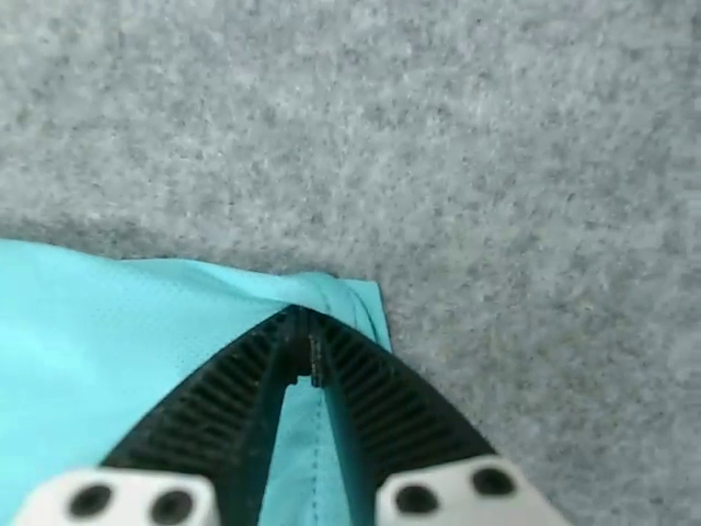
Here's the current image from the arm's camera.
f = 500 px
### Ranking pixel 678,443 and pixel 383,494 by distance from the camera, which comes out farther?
pixel 678,443

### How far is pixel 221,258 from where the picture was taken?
~12.3cm

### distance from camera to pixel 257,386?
~10.0cm

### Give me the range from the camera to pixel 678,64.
~11.4cm

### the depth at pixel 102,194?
~12.0cm

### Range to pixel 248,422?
~9.1cm

